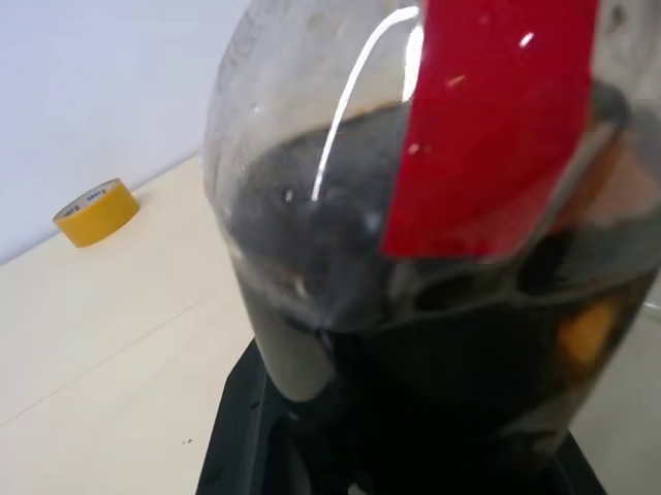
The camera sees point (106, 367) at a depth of 24.3 centimetres.
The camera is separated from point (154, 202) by 47.6 centimetres.
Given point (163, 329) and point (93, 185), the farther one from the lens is point (93, 185).
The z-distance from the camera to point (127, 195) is 47.1 centimetres.
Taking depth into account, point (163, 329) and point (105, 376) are 4.0 centimetres apart.
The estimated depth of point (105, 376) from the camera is 23.6 centimetres.
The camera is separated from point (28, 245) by 53.2 centimetres.
